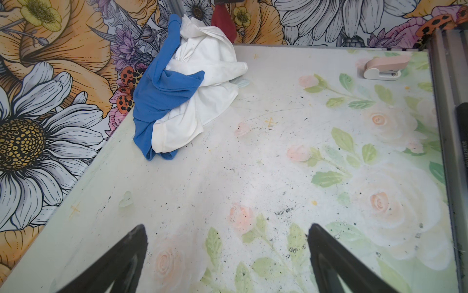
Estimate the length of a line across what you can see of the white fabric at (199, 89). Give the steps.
Real size ≈ 28.3 cm
Edges: (179, 148), (220, 29)
Size in the image = √((220 − 179)² + (148 − 29)²) = 126 px
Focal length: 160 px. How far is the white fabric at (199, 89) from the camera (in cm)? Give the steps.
Depth = focal length × real size / size in the image = 160 × 28.3 / 126 = 35.9 cm
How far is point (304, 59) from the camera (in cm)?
43.9
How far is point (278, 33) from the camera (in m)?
0.532
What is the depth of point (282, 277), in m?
0.242
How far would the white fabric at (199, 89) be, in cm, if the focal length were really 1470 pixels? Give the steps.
Depth = focal length × real size / size in the image = 1470 × 28.3 / 126 = 330.2 cm
